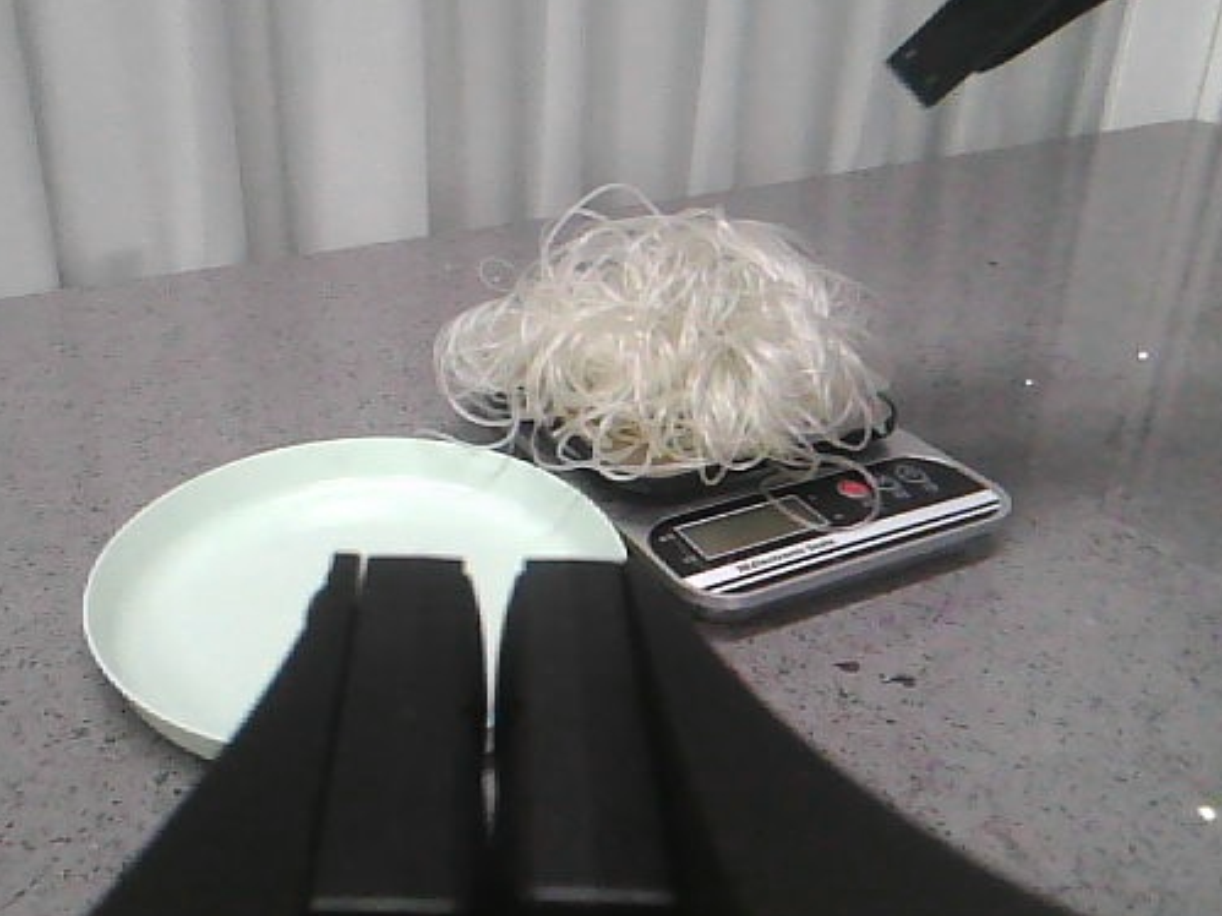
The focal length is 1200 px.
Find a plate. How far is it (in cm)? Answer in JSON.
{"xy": [197, 596], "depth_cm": 42.9}
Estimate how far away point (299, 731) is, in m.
0.085
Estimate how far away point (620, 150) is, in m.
0.889
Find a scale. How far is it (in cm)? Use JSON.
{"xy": [726, 542], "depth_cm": 43.0}
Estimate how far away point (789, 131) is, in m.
0.953
